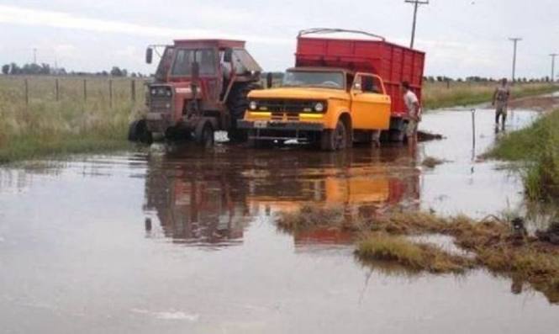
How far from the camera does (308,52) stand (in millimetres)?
23219

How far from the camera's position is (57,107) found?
29.5 metres

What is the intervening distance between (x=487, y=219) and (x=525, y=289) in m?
2.69

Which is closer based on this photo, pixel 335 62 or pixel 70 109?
pixel 335 62

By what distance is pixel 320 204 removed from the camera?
11.9 metres

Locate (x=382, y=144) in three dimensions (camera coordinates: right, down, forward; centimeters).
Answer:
(286, -63, 2425)

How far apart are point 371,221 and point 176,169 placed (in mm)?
6566

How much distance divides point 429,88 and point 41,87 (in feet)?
109

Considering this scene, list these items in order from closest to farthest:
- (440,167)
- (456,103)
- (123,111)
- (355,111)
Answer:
1. (440,167)
2. (355,111)
3. (123,111)
4. (456,103)

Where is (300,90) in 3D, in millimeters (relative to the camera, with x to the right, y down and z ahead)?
(482, -1756, 20109)

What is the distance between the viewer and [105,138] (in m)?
21.6

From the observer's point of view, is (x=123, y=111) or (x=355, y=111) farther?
(x=123, y=111)

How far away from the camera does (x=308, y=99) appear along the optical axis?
64.6 feet

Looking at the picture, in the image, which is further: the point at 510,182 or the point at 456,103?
the point at 456,103

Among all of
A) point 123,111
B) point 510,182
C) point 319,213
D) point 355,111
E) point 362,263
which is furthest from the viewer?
point 123,111

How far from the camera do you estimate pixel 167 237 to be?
9.49 m

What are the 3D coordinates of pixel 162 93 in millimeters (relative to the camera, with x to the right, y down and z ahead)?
(-2770, -1734, 20766)

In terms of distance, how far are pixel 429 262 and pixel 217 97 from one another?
14.3 m

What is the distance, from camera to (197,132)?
21062 millimetres

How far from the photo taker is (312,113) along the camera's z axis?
19672mm

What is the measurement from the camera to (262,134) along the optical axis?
2055 cm

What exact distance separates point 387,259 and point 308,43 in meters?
15.5

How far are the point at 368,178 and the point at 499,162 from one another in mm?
4280
